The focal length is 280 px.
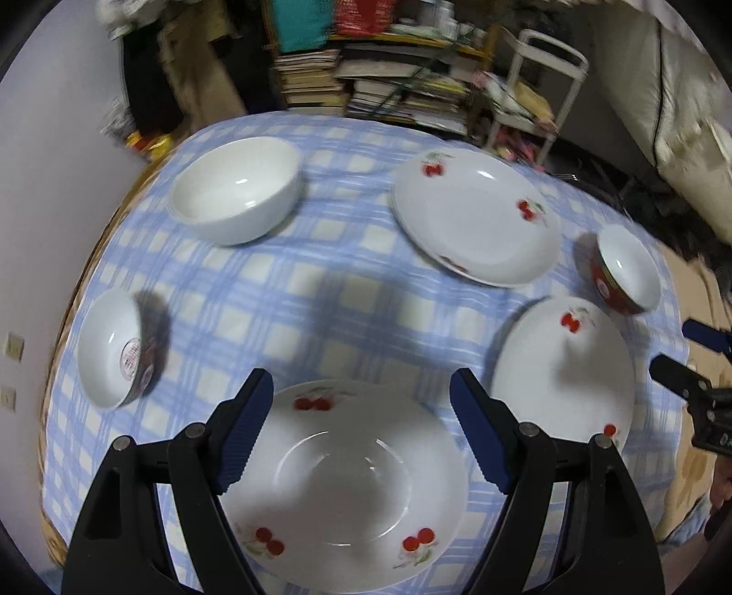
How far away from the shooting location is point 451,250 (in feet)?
0.861

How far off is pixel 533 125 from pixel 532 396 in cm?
75.4

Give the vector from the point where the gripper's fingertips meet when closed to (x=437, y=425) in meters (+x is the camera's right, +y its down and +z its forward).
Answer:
(0.053, 0.055, 0.048)

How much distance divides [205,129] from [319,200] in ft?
1.086

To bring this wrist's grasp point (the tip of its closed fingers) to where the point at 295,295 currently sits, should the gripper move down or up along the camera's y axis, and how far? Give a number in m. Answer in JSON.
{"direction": "up", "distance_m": 0.037}

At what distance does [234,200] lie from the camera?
28.0cm

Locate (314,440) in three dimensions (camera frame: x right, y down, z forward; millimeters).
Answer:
(-36, 109, 193)

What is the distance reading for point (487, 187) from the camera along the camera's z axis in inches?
11.84

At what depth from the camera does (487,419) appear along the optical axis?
0.075 meters

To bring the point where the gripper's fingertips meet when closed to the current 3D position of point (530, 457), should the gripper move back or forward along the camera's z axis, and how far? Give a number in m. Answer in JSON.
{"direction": "back", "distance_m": 0.075}

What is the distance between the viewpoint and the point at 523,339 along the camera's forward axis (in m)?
0.211

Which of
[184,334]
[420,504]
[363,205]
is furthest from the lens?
[363,205]

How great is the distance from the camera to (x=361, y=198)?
285mm

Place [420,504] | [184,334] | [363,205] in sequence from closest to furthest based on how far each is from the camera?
[420,504], [184,334], [363,205]

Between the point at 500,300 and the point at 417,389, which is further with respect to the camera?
the point at 500,300

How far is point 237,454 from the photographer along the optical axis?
0.070 m

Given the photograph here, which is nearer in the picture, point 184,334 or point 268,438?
point 268,438

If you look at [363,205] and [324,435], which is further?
[363,205]

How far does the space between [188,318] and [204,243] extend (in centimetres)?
8.5

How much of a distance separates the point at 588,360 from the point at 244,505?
0.348 meters

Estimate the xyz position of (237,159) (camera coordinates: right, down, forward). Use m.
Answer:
(-0.139, -0.153, 0.266)

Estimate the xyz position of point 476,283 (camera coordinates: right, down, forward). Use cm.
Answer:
(10.6, -1.3, 24.7)

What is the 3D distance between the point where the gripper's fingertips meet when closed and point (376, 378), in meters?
0.091

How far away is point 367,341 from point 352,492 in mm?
124

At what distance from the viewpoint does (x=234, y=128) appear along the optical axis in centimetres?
36.6

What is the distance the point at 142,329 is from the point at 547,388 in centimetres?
35.6

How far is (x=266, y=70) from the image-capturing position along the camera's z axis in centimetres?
71.9
